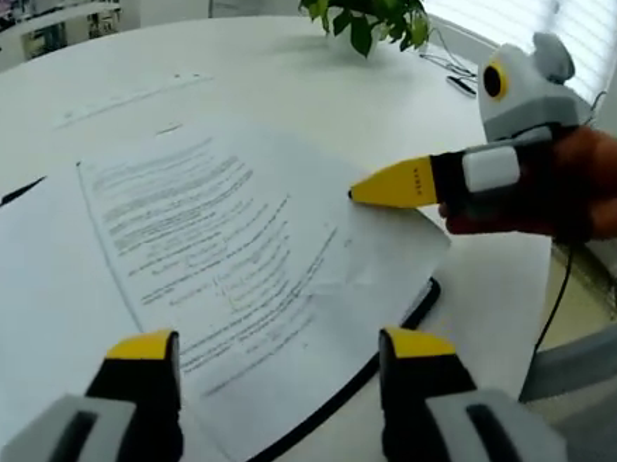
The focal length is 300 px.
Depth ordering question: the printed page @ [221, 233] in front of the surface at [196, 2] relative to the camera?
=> yes
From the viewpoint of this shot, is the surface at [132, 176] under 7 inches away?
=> no
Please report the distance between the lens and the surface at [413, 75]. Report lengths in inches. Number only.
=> 27.2
